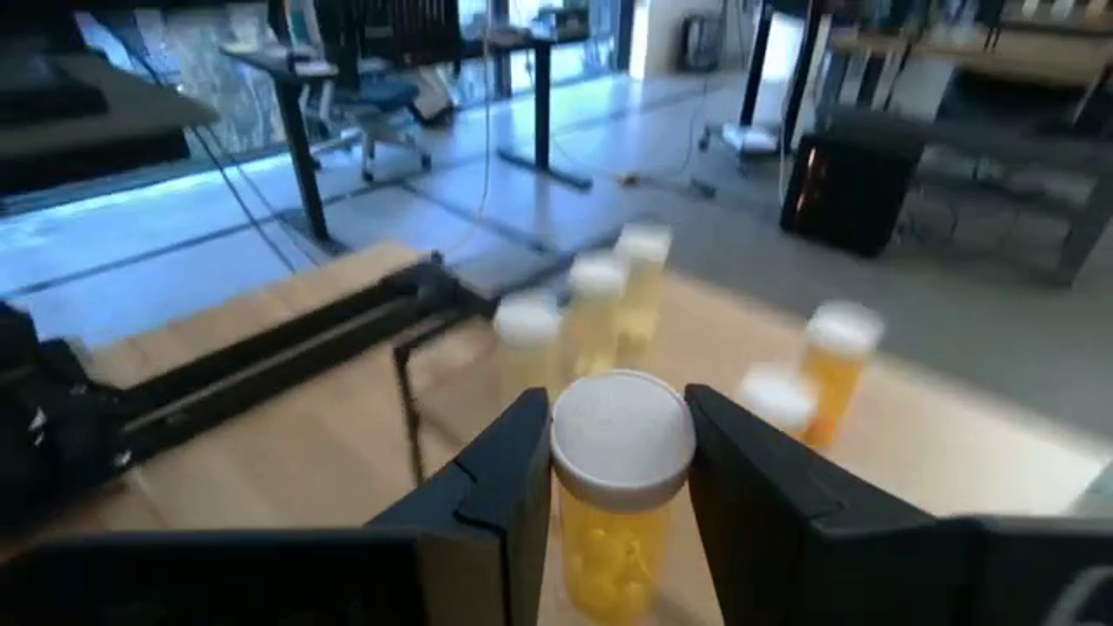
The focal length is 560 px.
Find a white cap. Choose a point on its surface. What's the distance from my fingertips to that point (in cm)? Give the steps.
Where the fingertips would meet: pixel (622, 409), depth: about 10.9 cm
White cap: pixel (623, 433), depth: about 9.6 cm
Ahead = object depth - fingertip depth = 9.6 - 10.9 = -1.3 cm
Right of the fingertips: about -0.1 cm
Down from the fingertips: about 0.2 cm
Distance = sqrt(ahead^2 + right^2 + down^2) = sqrt((-1.3)^2 + (-0.1)^2 + 0.2^2) = 1.3 cm
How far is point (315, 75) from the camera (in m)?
1.914
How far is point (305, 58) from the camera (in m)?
2.028
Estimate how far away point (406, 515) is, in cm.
6.0
